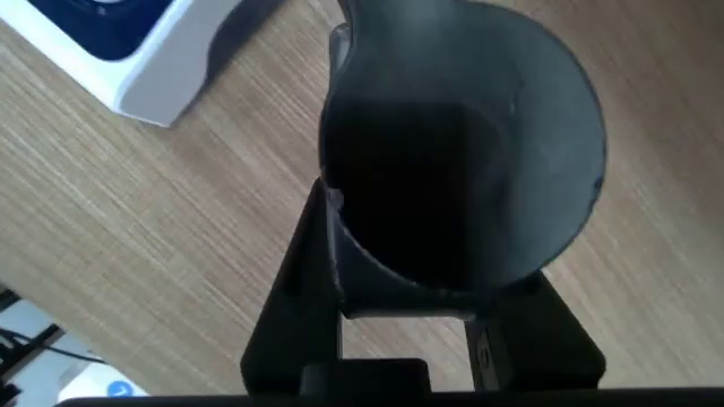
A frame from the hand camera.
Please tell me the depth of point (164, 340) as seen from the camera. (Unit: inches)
Its depth is about 7.2 in.
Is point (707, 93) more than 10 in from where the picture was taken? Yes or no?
no
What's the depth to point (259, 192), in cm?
Close to 17.1 cm.
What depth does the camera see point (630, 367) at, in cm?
20.2 cm.
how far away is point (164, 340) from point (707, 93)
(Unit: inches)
approx 11.5 in
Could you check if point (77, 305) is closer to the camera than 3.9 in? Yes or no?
no
